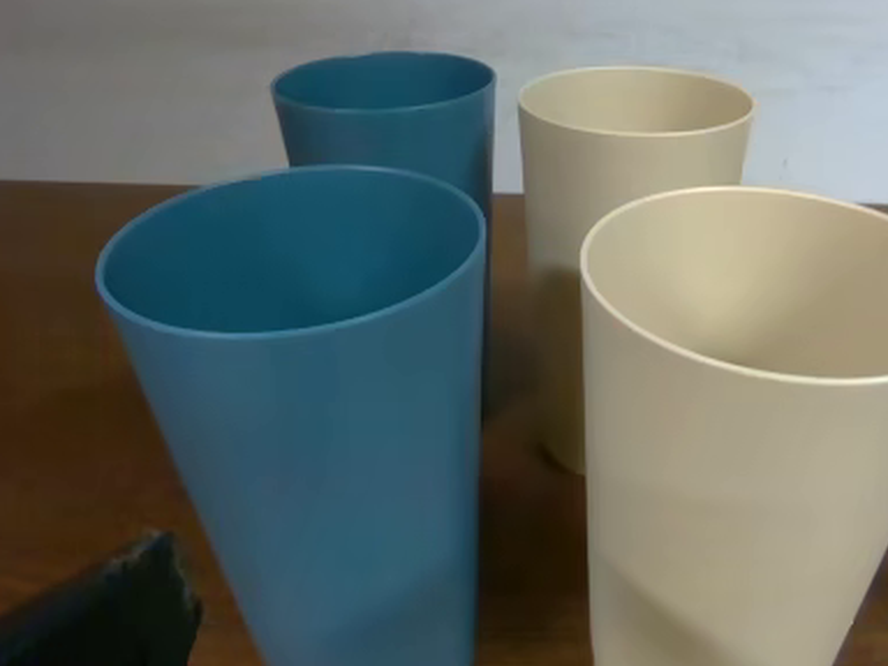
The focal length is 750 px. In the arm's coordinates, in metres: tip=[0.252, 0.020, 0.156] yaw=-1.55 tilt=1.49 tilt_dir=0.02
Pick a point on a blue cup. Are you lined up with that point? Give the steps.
Blue cup: at (287, 285)
Spot straight below the gripper: below the image
Error right in the image ≈ -0.082 m
Error up in the image ≈ 0.135 m
Image right, in the arm's axes = (cos(yaw), sin(yaw)) = (cos(-1.55), sin(-1.55)) = (0.021, -1.000)
Image up, in the arm's axes = (-sin(yaw), cos(yaw)) = (1.000, 0.021)
Move = error right · image right + error up · image up = -0.082 · (0.021, -1.000) + 0.135 · (1.000, 0.021) = (0.133, 0.085) m
Goal = tip + move = (0.252, 0.020) + (0.133, 0.085) = (0.385, 0.105) m
Length of the move = √(0.133² + 0.085²) = 0.158 m
Lined up (within 0.02 m)? 0.158 ≥ 0.02, so no
